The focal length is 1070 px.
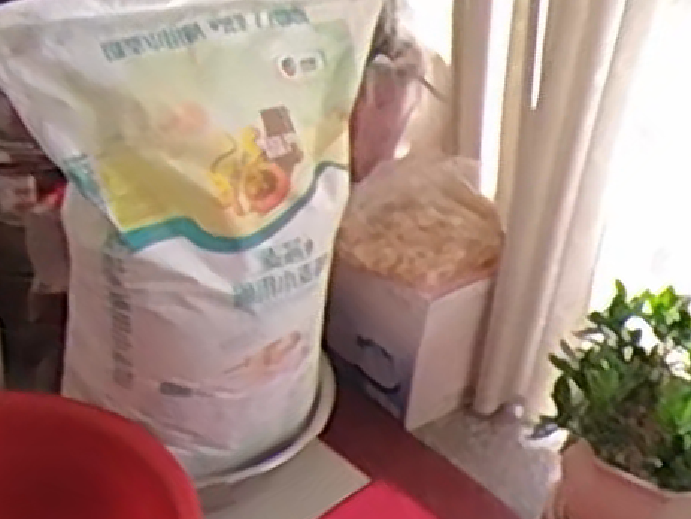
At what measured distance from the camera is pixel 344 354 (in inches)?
55.43

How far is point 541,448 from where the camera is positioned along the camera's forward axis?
1.428 metres

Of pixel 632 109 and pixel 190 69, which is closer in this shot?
pixel 190 69

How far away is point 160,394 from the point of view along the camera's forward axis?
1152 mm

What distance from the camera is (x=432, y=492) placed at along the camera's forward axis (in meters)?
1.425

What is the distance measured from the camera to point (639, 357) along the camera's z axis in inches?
49.74

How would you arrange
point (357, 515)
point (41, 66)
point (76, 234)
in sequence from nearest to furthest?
point (41, 66), point (76, 234), point (357, 515)

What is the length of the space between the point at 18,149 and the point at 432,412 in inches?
24.60

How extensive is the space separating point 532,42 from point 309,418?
0.522 metres

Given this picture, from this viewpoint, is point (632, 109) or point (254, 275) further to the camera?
point (632, 109)

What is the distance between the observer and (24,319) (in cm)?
137.1

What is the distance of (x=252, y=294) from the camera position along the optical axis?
3.605 feet

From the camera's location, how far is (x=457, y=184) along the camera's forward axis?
1.405 metres

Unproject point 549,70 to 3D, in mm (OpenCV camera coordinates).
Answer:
(241, -222, 1265)

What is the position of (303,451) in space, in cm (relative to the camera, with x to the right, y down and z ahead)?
(-5.1, 23.2, 128.8)

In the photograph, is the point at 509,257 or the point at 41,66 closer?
the point at 41,66

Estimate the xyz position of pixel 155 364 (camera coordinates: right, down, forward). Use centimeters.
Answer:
(-20.1, 11.2, 112.9)

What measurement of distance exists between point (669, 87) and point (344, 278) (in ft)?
1.502

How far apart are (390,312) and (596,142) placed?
32.4 cm

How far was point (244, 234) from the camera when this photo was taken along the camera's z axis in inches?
43.19

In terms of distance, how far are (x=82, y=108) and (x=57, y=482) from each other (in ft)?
1.348

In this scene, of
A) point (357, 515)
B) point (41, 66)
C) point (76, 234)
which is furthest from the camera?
point (357, 515)

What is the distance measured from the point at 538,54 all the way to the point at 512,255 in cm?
25.3
